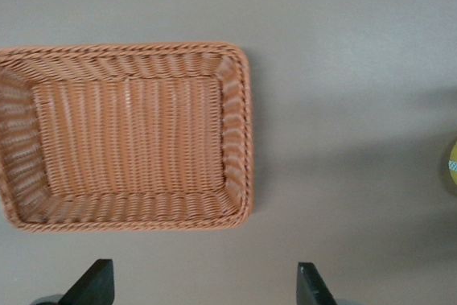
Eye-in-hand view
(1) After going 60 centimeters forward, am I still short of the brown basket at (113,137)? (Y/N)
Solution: N
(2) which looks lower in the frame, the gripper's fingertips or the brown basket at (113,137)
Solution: the gripper's fingertips
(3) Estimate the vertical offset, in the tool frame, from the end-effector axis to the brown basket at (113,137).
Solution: 7.1 centimeters up
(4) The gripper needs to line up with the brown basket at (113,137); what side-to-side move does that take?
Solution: 15.7 centimeters left
